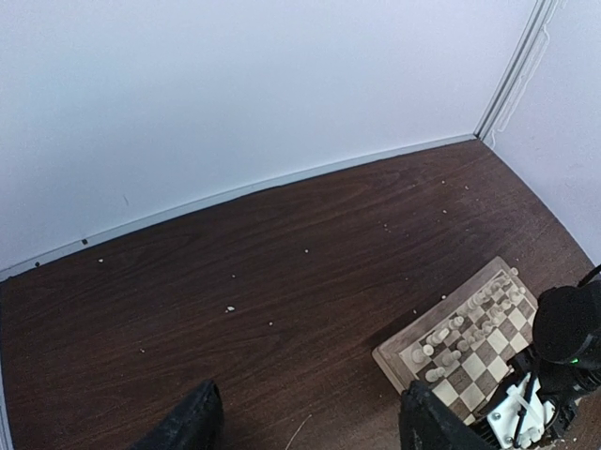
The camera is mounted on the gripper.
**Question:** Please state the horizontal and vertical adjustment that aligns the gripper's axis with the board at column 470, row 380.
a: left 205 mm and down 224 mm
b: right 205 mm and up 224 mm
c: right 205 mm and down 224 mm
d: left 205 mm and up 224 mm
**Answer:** c

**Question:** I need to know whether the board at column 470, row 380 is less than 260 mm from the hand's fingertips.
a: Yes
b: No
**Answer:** b

